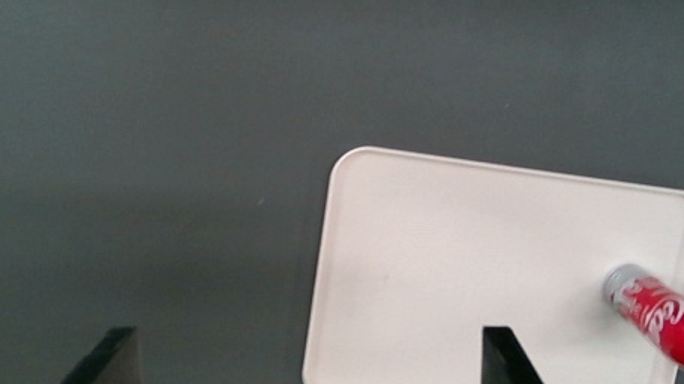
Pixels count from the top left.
Input: Can you see if the bottle seen at 675,324 is left of the fingertips?
[A] Yes
[B] No
Output: [B]
Input: The bottle seen at 675,324 — how far ahead of the fingertips along the approach axis?
[A] 54.7 centimetres
[B] 30.0 centimetres
Output: [B]
